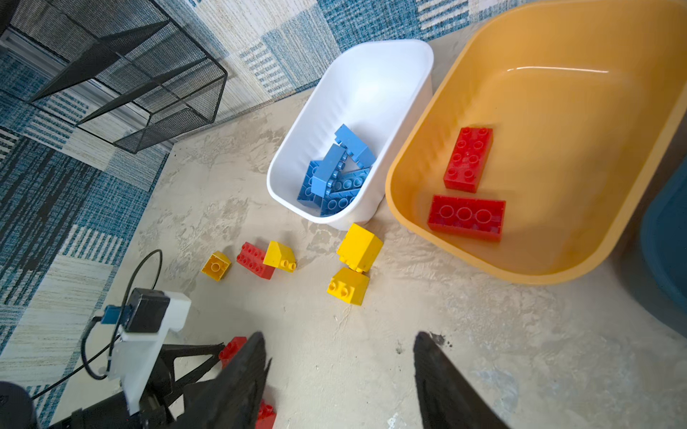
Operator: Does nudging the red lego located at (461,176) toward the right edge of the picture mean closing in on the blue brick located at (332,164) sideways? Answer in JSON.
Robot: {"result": "no"}
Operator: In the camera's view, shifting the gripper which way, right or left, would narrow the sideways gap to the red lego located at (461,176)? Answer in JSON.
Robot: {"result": "right"}
